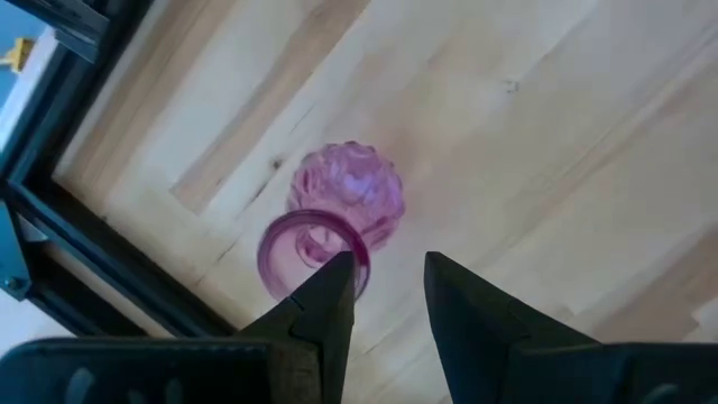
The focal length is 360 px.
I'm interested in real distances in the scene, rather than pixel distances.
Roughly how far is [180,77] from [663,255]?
30.7 cm

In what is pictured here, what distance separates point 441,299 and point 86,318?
0.883 feet

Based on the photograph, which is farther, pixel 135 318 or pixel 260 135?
pixel 135 318

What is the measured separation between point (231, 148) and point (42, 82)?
0.110 metres

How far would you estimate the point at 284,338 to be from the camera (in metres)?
0.058

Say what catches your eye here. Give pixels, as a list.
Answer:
- pink vase [337, 213]

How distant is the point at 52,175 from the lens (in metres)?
0.241

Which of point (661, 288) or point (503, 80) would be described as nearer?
point (503, 80)

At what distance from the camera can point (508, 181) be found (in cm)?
21.2

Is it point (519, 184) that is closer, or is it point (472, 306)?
point (472, 306)

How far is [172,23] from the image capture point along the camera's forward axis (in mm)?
207

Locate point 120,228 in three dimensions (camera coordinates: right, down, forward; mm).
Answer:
(-166, 16, 248)

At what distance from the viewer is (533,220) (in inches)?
8.52

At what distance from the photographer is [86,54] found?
0.191 meters

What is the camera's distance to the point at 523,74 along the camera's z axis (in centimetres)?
19.5

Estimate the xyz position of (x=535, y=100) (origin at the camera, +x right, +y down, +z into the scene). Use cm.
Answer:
(9.6, -5.8, 19.8)

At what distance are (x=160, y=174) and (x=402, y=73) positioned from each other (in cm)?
16.5

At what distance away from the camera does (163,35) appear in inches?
8.24
